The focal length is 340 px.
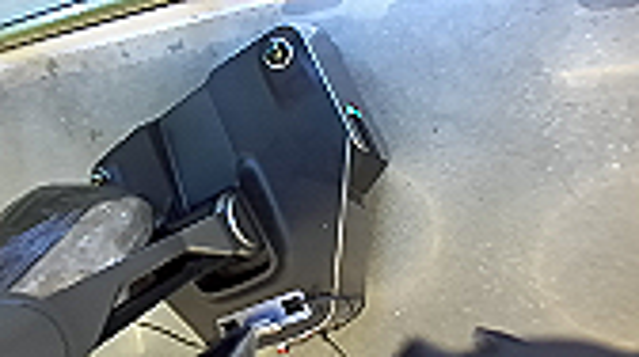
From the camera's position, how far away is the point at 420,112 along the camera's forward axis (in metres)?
0.792

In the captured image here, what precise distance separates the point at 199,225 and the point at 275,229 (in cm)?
13.5

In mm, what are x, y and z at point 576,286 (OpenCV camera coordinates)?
(556, 234, 740)

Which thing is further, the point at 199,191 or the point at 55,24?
the point at 55,24

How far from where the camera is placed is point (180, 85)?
3.379ft

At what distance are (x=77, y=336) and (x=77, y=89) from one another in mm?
1174

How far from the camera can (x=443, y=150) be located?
2.582ft

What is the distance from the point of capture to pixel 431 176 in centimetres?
80.3

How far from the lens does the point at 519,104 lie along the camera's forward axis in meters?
0.728

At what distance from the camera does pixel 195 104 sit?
716mm

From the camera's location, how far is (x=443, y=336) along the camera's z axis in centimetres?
84.7

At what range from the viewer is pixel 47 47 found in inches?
47.10

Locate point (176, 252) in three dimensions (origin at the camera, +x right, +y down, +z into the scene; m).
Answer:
(-0.195, 0.103, 0.474)

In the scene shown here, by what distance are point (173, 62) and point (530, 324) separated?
3.831 ft

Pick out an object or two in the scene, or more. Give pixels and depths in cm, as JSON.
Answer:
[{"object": "gray floor", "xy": [500, 172], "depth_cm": 75.7}]

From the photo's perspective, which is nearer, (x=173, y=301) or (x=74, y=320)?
(x=74, y=320)

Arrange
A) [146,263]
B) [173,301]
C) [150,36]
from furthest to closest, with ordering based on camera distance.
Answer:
[150,36], [173,301], [146,263]

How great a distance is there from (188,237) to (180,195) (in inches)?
9.95
